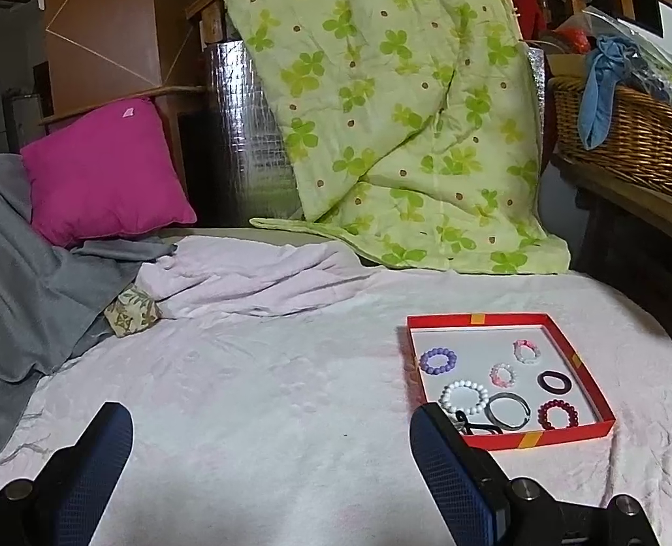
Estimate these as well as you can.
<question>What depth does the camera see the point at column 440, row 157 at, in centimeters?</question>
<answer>~106 centimeters</answer>
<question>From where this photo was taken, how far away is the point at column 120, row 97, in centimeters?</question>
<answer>~88 centimeters</answer>
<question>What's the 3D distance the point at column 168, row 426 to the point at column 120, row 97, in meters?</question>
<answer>~0.87 meters</answer>
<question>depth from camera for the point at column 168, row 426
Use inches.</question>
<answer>~18 inches</answer>
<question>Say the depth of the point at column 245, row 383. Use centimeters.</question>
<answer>~53 centimeters</answer>
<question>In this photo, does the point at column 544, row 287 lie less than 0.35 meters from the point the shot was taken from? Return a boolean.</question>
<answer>false</answer>
